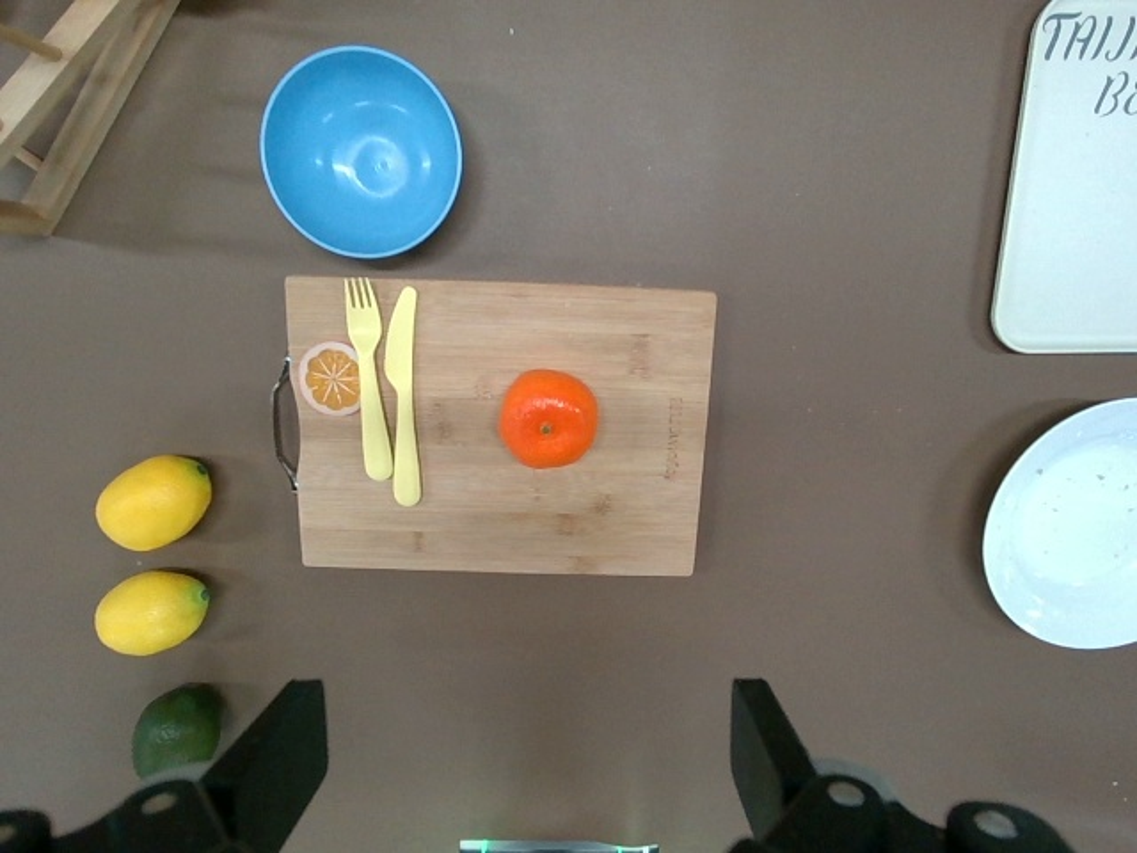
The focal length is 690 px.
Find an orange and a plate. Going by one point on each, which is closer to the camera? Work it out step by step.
Orange: at (551, 413), depth ~ 49.2 cm
Plate: at (1059, 537), depth ~ 60.0 cm
Depths: 49.2 < 60.0
Answer: orange
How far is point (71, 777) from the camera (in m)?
0.62
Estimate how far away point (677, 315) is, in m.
0.53
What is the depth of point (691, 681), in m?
0.62
